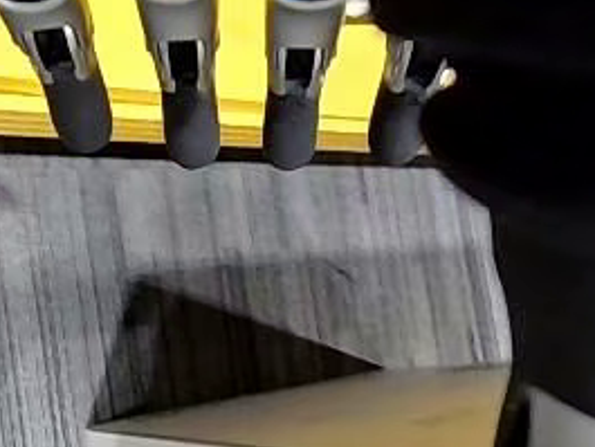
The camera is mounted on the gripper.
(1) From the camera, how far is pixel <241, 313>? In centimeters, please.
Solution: 67.6 cm
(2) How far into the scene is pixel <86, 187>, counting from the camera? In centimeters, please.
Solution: 63.2 cm
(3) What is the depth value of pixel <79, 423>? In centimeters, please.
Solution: 57.7 cm
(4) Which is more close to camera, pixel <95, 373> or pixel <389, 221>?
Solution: pixel <95, 373>
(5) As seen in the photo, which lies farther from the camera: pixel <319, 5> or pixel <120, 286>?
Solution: pixel <120, 286>
